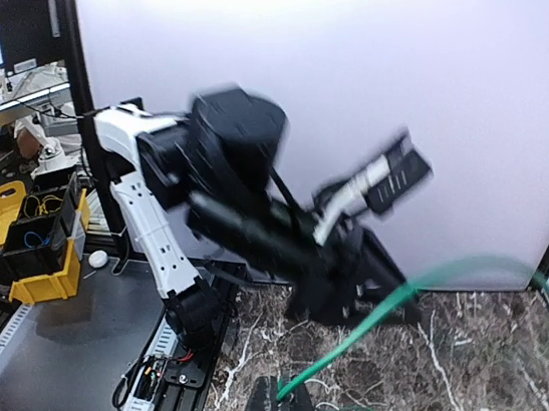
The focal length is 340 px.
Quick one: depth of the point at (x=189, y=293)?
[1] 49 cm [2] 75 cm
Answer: [1]
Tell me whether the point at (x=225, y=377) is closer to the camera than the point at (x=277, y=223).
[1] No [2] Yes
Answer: [1]
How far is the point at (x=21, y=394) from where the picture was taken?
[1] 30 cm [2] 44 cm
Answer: [2]
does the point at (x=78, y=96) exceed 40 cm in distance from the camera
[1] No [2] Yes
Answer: [2]
